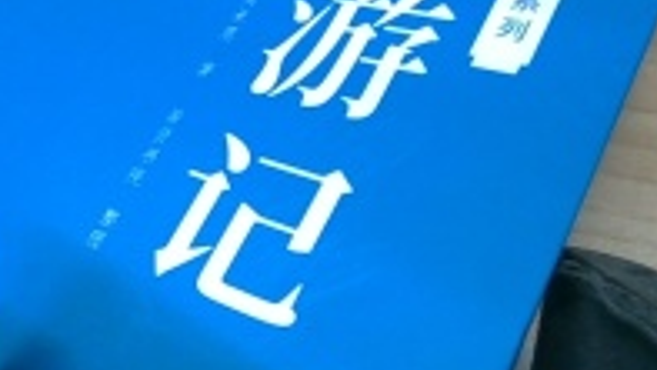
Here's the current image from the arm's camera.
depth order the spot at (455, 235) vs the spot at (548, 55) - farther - The spot at (548, 55).
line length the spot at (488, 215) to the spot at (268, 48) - 3.9 centimetres.
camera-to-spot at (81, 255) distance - 8.7 centimetres.
